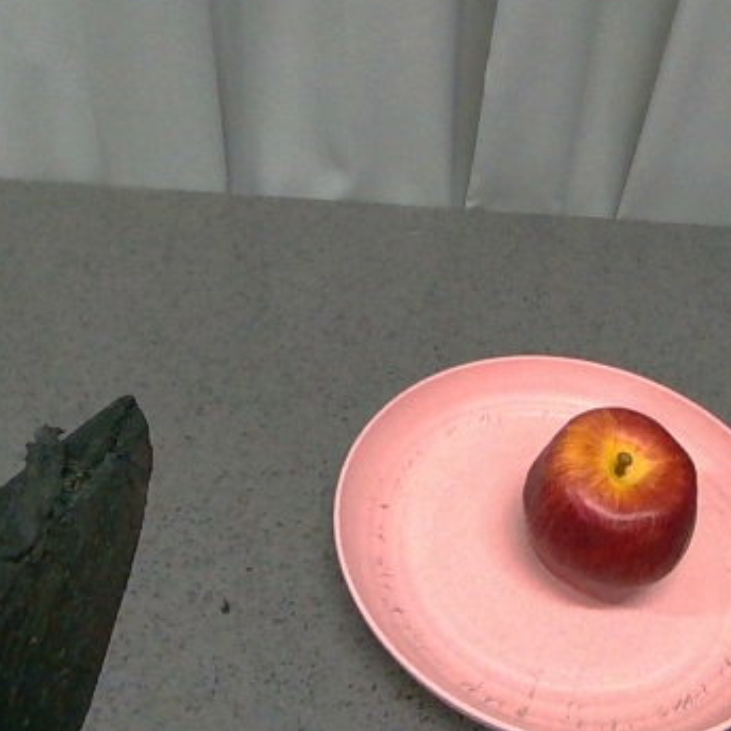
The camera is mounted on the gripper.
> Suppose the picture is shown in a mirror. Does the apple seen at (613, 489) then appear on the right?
No
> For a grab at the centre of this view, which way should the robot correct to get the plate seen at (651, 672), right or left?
Right
